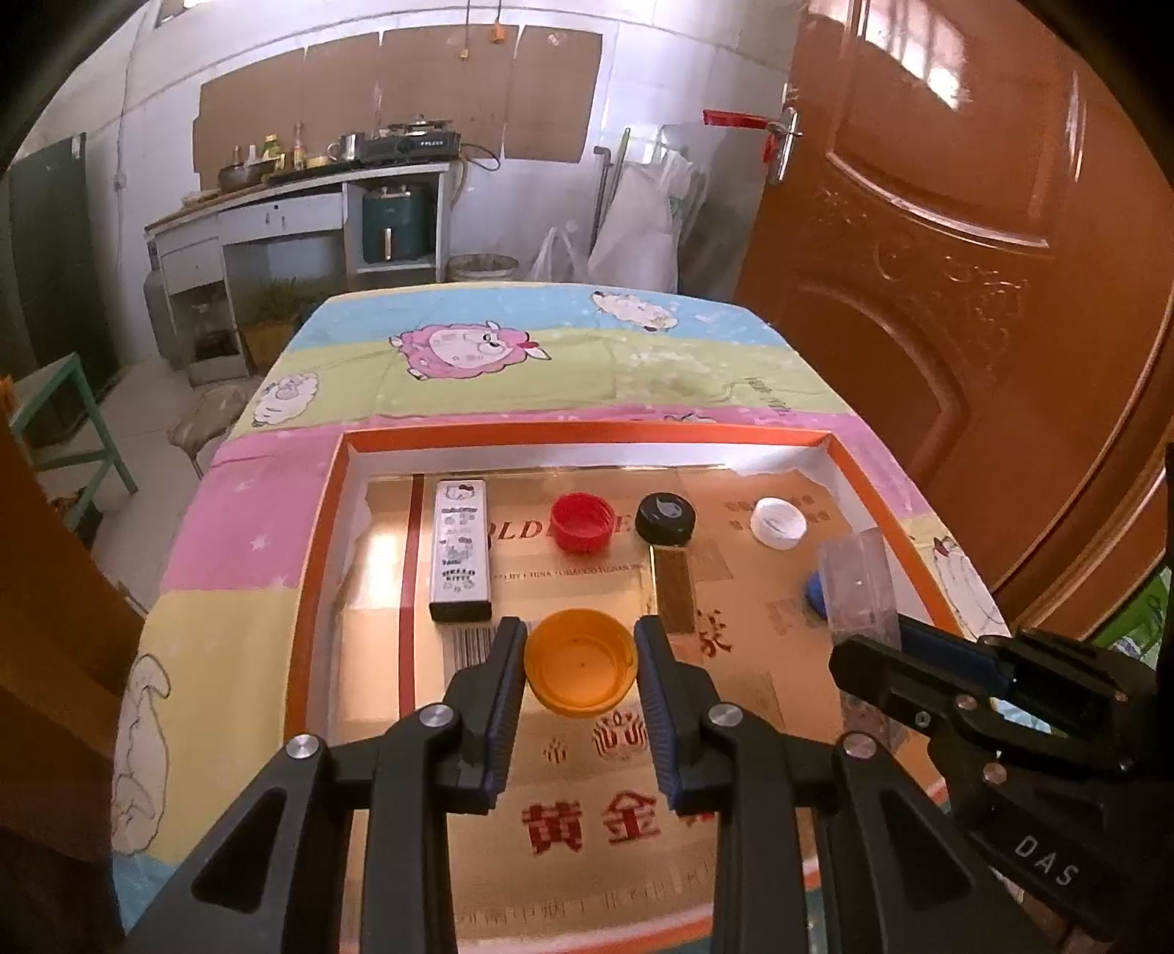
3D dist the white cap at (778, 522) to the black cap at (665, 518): 6.6 cm
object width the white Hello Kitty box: 2.4 cm
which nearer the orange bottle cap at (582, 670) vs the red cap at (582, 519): The orange bottle cap
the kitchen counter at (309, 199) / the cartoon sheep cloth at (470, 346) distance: 131.6 cm
